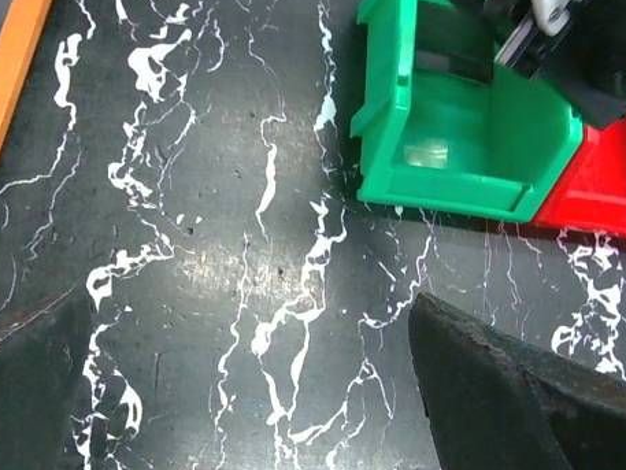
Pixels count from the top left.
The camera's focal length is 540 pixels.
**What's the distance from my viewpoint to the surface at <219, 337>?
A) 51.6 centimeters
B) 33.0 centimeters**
B

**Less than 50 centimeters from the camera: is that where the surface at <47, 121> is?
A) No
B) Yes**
B

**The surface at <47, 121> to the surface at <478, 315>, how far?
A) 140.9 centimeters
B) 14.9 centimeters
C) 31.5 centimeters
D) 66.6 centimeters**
C

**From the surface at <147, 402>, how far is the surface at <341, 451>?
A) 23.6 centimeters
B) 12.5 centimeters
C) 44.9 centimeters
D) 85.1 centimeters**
B

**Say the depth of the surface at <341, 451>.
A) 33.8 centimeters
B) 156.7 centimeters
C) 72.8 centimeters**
A

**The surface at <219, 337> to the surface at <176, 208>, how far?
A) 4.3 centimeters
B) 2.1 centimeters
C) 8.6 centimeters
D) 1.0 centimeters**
C

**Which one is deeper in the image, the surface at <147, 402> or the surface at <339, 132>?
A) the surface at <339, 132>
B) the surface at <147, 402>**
A

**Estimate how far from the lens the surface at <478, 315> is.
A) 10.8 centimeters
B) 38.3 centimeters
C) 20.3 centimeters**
B

